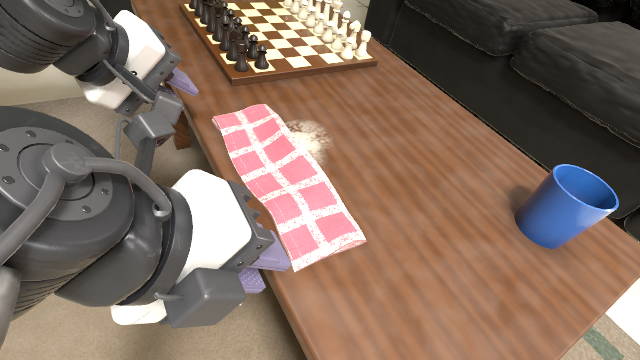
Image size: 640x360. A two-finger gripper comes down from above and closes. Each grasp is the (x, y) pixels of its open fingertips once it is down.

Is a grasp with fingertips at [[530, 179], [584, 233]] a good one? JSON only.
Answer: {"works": true}

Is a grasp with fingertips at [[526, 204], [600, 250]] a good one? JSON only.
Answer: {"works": false, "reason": "slips"}

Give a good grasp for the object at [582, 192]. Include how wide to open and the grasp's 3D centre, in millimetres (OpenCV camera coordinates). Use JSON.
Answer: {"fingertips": [[537, 179], [602, 225]], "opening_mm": 90, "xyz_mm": [329, 28, 433]}

